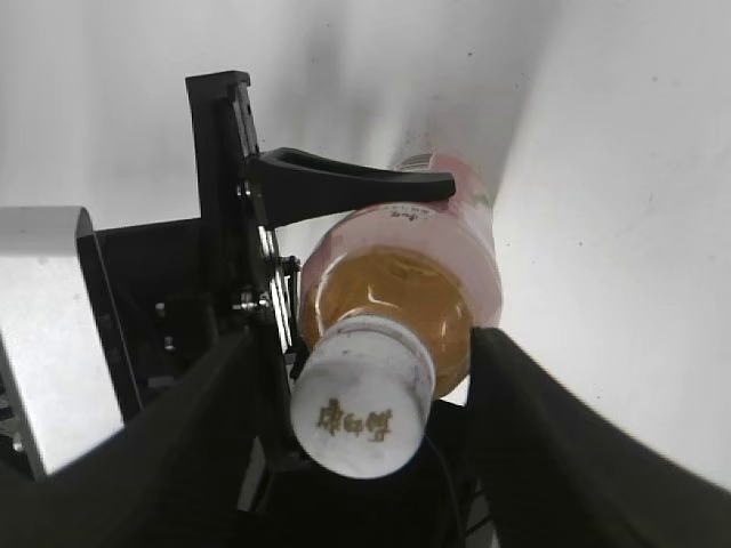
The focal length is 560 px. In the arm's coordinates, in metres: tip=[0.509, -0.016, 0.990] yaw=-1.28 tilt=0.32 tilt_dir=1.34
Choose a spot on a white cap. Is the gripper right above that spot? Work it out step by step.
White cap: at (363, 388)
Spot straight below the gripper: (363, 370)
Offset right in the picture ~ 0.004 m
Offset up in the picture ~ 0.002 m
Picture right, in the arm's axes = (cos(yaw), sin(yaw)) = (cos(-1.28), sin(-1.28)) = (0.287, -0.958)
Picture up, in the arm's axes = (-sin(yaw), cos(yaw)) = (0.958, 0.287)
Move = offset right * picture right + offset up * picture up = 0.004 * (0.287, -0.958) + 0.002 * (0.958, 0.287) = (0.003, -0.003) m
New position = tip + move = (0.509, -0.016) + (0.003, -0.003) = (0.512, -0.019) m
Length of the move = sqrt(0.003**2 + (-0.003)**2) = 0.004 m
Lined up (within 0.02 m)? 0.004 < 0.02, so yes
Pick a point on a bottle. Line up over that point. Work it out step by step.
Bottle: at (400, 280)
Spot straight below the gripper: (363, 370)
Offset right in the picture ~ 0.003 m
Offset up in the picture ~ 0.013 m
Picture right, in the arm's axes = (cos(yaw), sin(yaw)) = (cos(-1.28), sin(-1.28)) = (0.287, -0.958)
Picture up, in the arm's axes = (-sin(yaw), cos(yaw)) = (0.958, 0.287)
Move = offset right * picture right + offset up * picture up = 0.003 * (0.287, -0.958) + 0.013 * (0.958, 0.287) = (0.013, 0.001) m
New position = tip + move = (0.509, -0.016) + (0.013, 0.001) = (0.522, -0.015) m
Length of the move = sqrt(0.013**2 + 0.001**2) = 0.013 m
Lined up before the move (within 0.02 m)? 0.013 < 0.02, so yes
